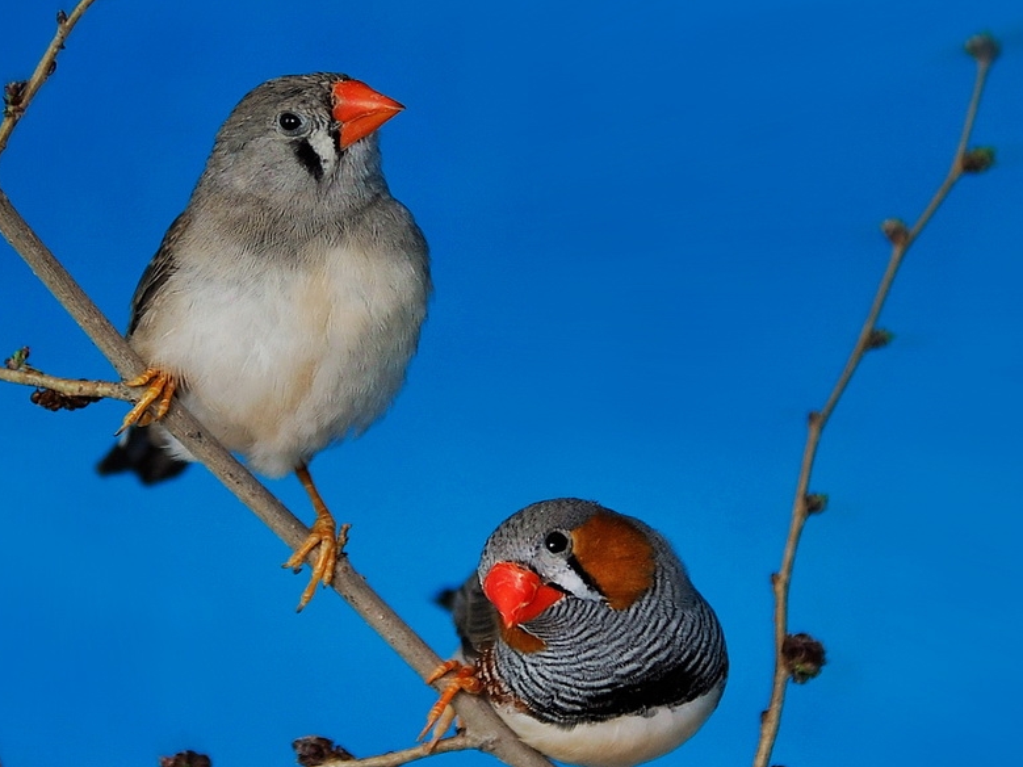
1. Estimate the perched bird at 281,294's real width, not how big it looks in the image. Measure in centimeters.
Best guess: 3.9cm.
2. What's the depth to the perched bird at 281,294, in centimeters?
I'd estimate 28.6cm.
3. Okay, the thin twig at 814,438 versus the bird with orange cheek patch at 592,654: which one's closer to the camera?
The nearer one is the thin twig.
